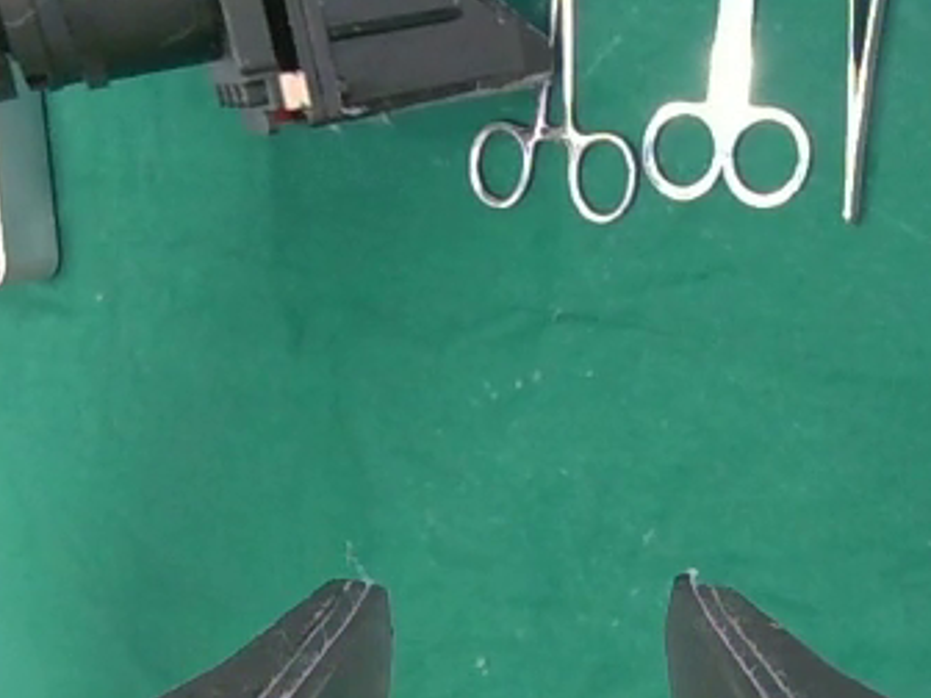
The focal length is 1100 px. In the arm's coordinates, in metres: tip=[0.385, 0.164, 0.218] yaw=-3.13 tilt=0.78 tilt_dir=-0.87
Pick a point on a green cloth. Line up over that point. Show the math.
Green cloth: pixel (297, 372)
Where the gripper would land: (896, 340)
Offset right in the image: about -0.235 m
Offset up in the image: about -0.038 m
Image right, in the arm's axes = (cos(yaw), sin(yaw)) = (cos(-3.13), sin(-3.13)) = (-1.000, -0.012)
Image up, in the arm's axes = (-sin(yaw), cos(yaw)) = (0.012, -1.000)
Move = offset right * image right + offset up * image up = -0.235 * (-1.000, -0.012) + (-0.038) * (0.012, -1.000) = (0.235, 0.041) m
New position = tip + move = (0.385, 0.164) + (0.235, 0.041) = (0.620, 0.205) m
Length of the move = sqrt(0.235^2 + 0.041^2) = 0.239 m
Lined up to begin with (within 0.02 m)? 0.239 >= 0.02, so no
